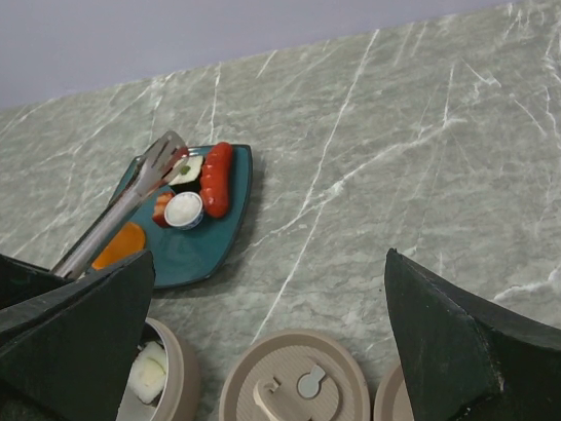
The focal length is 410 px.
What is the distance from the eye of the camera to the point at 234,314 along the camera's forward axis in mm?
372

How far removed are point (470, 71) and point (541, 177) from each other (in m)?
0.164

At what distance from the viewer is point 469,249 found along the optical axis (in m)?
0.338

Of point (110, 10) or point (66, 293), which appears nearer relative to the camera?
point (66, 293)

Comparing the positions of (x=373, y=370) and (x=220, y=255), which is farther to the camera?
(x=220, y=255)

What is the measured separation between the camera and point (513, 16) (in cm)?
48.3

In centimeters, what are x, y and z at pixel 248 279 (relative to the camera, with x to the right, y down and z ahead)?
(-3.1, 6.7, 38.9)

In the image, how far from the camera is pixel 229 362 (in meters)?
0.347

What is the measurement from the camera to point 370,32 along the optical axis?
0.556 metres

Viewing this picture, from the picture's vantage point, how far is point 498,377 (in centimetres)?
6.9

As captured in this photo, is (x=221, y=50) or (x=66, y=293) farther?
(x=221, y=50)

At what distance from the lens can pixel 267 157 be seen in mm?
477

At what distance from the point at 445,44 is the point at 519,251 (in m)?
0.291

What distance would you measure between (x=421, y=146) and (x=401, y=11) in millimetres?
231

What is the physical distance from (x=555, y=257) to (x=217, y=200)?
0.302 metres

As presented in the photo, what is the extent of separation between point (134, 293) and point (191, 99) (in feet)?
1.682

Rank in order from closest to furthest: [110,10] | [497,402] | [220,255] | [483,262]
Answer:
[497,402] < [483,262] < [220,255] < [110,10]

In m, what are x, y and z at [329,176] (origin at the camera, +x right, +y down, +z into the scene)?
(0.052, -0.037, 0.431)

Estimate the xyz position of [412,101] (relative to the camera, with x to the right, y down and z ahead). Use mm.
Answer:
(149, -124, 456)

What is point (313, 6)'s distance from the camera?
0.547 metres

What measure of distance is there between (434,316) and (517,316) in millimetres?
18

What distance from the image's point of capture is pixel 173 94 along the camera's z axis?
2.044 ft

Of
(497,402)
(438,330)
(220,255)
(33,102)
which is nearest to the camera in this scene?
(497,402)
